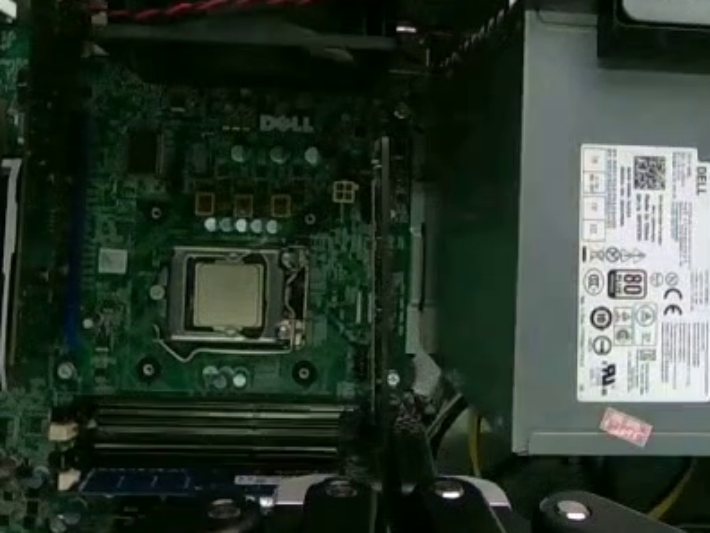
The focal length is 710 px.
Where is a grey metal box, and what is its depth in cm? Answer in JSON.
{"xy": [536, 97], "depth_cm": 21.8}
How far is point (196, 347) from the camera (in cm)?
34.4
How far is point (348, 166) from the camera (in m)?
0.355
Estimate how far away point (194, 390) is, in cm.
34.5
